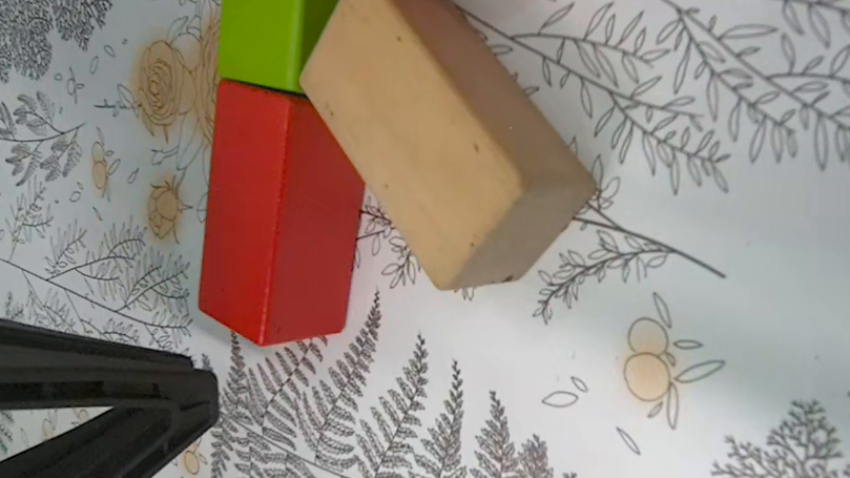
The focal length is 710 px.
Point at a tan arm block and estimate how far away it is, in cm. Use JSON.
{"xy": [477, 179], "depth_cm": 13.4}
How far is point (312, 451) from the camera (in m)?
0.213
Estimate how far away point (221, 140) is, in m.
0.178
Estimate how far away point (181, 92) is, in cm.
23.4
